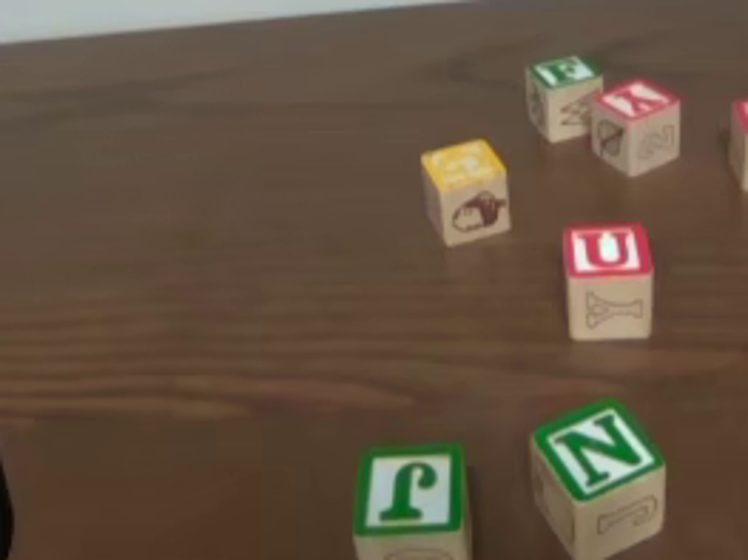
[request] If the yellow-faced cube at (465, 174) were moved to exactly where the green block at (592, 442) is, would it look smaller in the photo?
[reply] No
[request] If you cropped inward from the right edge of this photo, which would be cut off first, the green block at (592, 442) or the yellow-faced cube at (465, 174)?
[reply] The green block
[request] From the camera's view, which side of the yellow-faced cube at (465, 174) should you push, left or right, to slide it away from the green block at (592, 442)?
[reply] Right
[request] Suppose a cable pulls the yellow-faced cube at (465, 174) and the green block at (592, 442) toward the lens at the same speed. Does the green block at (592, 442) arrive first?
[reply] Yes
